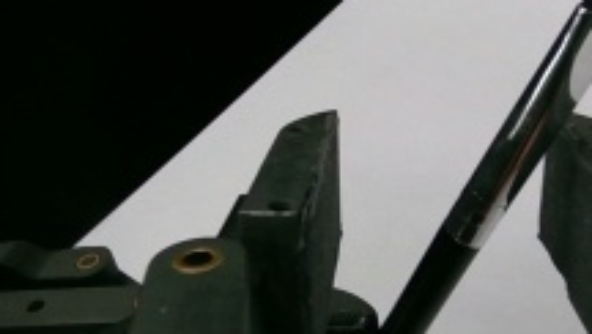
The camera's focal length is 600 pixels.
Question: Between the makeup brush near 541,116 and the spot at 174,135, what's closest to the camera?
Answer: The makeup brush near 541,116, it seems.

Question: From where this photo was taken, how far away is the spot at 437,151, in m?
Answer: About 0.348 metres.

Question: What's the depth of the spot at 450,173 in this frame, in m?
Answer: Somewhere near 0.328 metres.

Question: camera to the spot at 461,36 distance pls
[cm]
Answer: I'd say 42.5 centimetres.

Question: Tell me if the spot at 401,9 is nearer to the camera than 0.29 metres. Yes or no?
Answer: no

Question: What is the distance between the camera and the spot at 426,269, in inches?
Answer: That's 3.8 inches.

